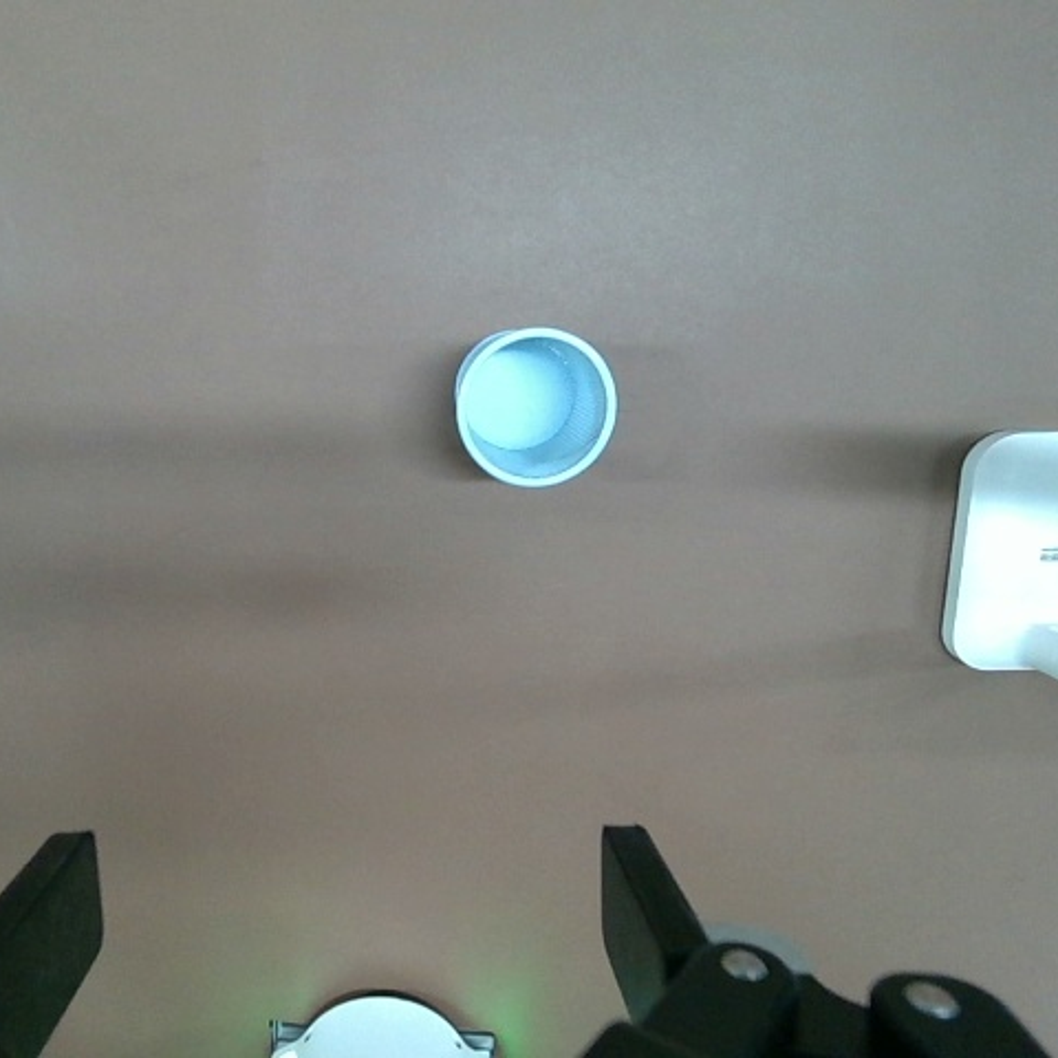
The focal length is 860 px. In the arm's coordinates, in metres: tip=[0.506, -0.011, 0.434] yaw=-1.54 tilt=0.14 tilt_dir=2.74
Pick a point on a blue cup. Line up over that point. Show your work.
Blue cup: pixel (536, 404)
Spot straight below the gripper: (422, 467)
Gap right in the image ≈ 0.077 m
Gap up in the image ≈ 0.044 m
Image right, in the arm's axes = (cos(yaw), sin(yaw)) = (cos(-1.54), sin(-1.54)) = (0.031, -1.000)
Image up, in the arm's axes = (-sin(yaw), cos(yaw)) = (1.000, 0.031)
Move = gap right × image right + gap up × image up = 0.077 × (0.031, -1.000) + 0.044 × (1.000, 0.031) = (0.046, -0.076) m
Goal = tip + move = (0.506, -0.011) + (0.046, -0.076) = (0.552, -0.087) m
Length of the move = √(0.046² + (-0.076)²) = 0.089 m
Lined up already (within 0.02 m)? 0.089 ≥ 0.02, so no
